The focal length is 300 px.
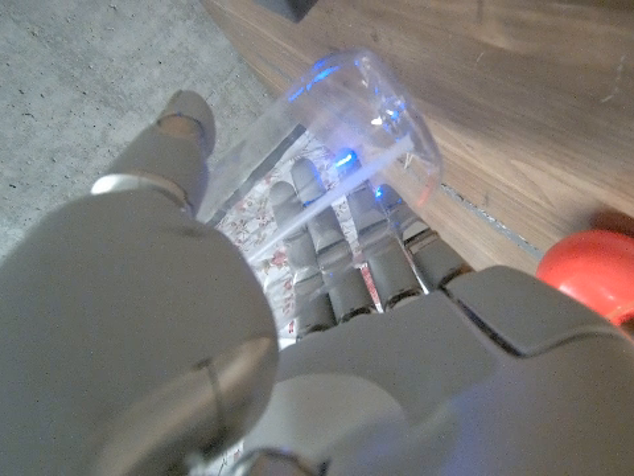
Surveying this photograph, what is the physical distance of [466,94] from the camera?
16.6 cm

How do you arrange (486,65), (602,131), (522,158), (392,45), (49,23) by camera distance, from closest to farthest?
(602,131), (486,65), (522,158), (392,45), (49,23)

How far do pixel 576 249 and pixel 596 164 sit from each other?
3.8 centimetres

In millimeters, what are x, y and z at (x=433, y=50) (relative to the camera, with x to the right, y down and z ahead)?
(67, -97, 163)

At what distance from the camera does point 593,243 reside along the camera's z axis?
0.426ft

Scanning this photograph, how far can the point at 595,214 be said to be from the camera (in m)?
0.146

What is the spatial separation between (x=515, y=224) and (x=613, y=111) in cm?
14.0

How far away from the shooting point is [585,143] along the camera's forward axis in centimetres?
12.1

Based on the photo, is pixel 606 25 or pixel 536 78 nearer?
pixel 606 25

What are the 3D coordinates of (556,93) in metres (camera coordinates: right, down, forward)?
(0.102, -0.057, 0.116)

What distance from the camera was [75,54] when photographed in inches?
26.20

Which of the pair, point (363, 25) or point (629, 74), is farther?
point (363, 25)

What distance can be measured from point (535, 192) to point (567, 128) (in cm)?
6.1

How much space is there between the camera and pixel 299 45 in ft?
1.163

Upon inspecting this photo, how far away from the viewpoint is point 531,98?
0.129 metres

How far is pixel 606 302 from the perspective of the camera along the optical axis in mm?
122

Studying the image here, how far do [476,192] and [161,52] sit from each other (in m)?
0.774
